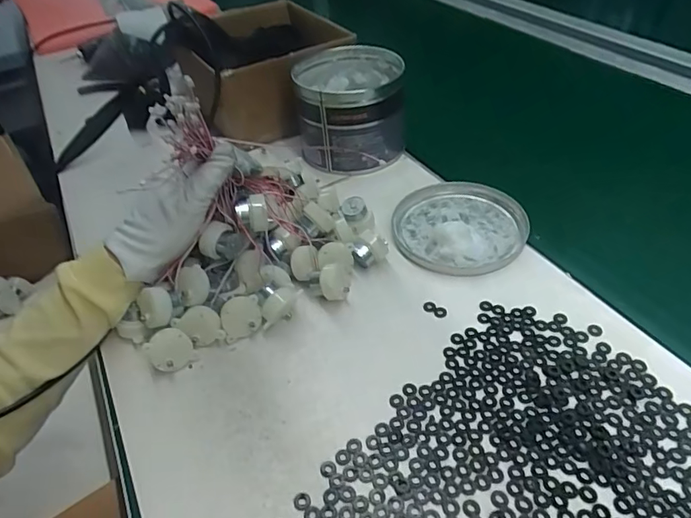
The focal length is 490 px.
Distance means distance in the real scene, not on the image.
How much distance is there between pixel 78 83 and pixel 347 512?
77.2cm

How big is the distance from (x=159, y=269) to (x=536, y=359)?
1.011ft

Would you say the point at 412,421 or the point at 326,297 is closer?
the point at 412,421

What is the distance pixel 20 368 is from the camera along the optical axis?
369 millimetres

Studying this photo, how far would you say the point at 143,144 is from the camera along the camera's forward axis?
2.245 feet

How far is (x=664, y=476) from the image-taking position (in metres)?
0.31

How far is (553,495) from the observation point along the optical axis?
12.07 inches

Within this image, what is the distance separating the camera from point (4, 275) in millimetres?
665

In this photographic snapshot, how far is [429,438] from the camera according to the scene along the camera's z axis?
338 millimetres

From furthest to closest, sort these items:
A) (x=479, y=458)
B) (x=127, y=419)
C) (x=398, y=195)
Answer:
1. (x=398, y=195)
2. (x=127, y=419)
3. (x=479, y=458)

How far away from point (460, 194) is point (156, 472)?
1.256ft

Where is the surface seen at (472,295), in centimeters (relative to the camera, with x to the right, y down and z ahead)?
(10.9, 3.1, 42.5)

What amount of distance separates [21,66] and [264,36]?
2.807 ft

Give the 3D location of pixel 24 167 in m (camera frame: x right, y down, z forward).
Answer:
(-0.432, -0.123, 0.666)

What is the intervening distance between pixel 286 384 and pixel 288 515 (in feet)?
0.31

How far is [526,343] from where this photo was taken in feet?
1.28

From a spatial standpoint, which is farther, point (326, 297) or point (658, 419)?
point (326, 297)

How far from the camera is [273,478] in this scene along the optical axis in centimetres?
32.6

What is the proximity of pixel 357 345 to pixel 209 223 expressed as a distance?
0.523ft

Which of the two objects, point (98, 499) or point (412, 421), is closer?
point (412, 421)

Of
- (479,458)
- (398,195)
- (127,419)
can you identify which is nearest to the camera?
(479,458)

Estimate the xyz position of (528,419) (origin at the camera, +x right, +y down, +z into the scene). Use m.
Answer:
(0.127, 0.111, 0.343)

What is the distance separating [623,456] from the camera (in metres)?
0.32
